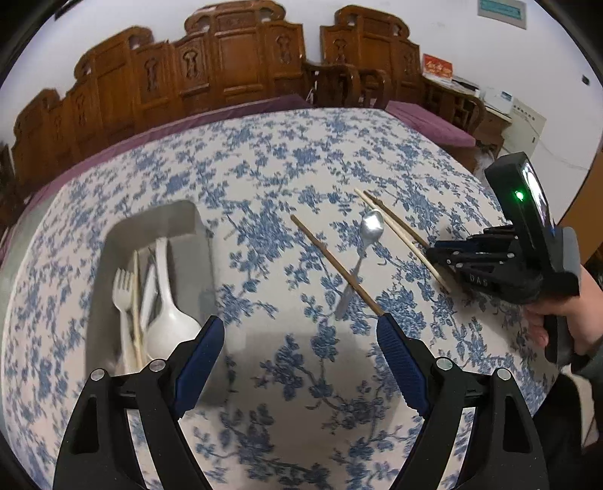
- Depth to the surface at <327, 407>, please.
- 6.2 inches
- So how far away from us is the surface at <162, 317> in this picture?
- 7.2 inches
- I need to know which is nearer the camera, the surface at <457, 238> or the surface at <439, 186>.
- The surface at <457, 238>
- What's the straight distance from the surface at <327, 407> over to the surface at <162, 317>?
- 6.5 inches
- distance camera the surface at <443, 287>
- 8.8 inches
